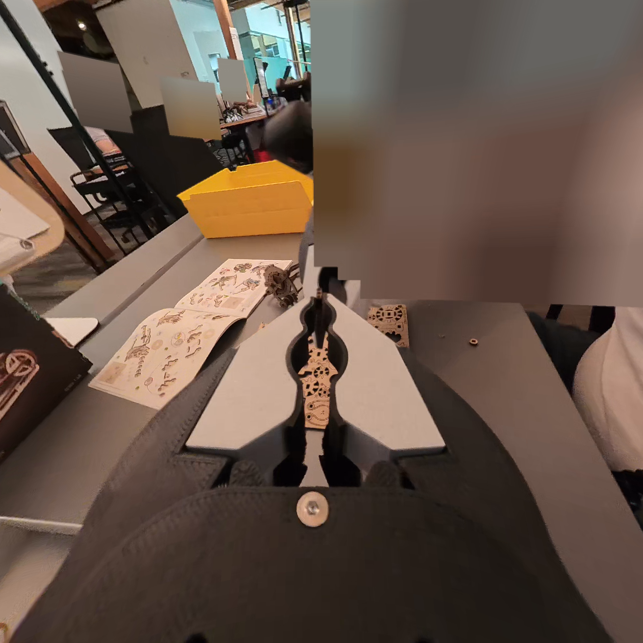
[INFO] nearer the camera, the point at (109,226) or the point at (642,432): point at (642,432)
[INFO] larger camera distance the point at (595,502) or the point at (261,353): point at (595,502)
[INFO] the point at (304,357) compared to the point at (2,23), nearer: point at (304,357)
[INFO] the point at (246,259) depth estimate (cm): 51.7
